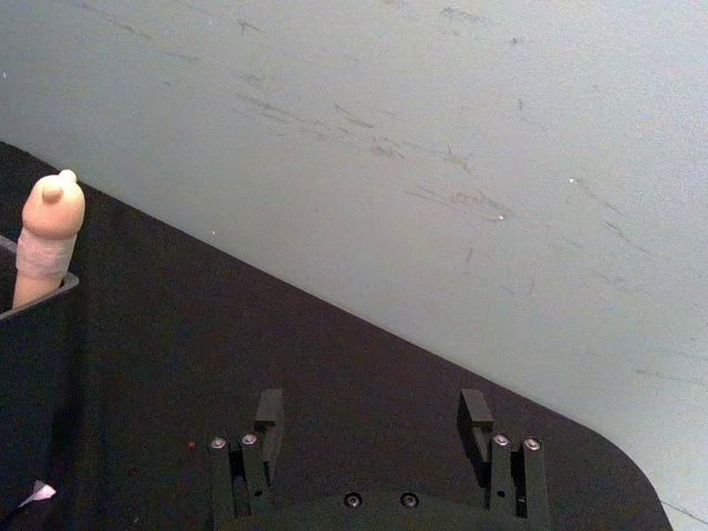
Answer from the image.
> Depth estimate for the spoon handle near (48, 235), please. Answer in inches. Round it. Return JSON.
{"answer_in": 6}
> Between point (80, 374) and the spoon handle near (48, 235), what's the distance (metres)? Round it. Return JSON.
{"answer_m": 0.18}
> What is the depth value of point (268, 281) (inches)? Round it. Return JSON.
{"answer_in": 17}
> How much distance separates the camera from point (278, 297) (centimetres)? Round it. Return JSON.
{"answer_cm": 43}
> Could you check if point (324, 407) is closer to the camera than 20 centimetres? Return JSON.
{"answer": false}
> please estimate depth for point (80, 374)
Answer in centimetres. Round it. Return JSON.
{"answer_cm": 28}
